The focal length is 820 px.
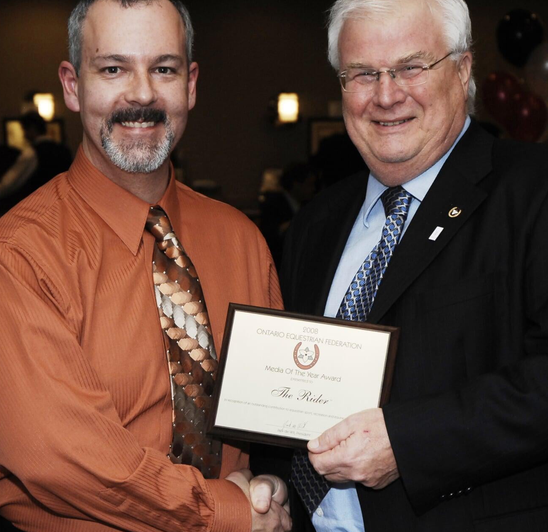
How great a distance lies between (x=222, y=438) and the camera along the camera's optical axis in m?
1.83

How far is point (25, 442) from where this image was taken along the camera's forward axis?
155 centimetres

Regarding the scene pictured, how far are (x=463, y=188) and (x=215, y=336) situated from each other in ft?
2.08

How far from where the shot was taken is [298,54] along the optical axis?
9788 mm

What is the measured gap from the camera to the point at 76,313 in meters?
1.65

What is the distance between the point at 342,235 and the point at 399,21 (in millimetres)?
531

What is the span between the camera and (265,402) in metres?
1.65

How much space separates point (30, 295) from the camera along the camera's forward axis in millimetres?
1590

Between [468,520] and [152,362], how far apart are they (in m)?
0.71

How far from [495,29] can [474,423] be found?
921 centimetres

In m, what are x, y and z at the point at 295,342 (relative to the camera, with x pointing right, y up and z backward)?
(0.04, -0.15, -1.63)

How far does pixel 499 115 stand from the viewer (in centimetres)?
643

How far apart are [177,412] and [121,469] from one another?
7.8 inches

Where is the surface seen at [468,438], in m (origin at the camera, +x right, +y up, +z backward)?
(0.37, -0.33, -1.55)

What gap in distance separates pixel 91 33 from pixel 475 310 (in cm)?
102

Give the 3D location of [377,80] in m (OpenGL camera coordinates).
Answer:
(0.23, 0.42, -1.86)

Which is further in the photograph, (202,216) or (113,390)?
(202,216)

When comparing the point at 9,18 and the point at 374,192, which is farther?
the point at 9,18

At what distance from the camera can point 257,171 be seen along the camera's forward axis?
32.6 ft

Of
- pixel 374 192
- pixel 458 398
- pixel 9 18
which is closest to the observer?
pixel 458 398

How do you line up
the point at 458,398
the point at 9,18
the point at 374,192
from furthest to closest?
the point at 9,18 > the point at 374,192 > the point at 458,398

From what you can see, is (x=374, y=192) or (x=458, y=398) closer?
(x=458, y=398)

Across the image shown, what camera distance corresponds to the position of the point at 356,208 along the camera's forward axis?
6.96 ft
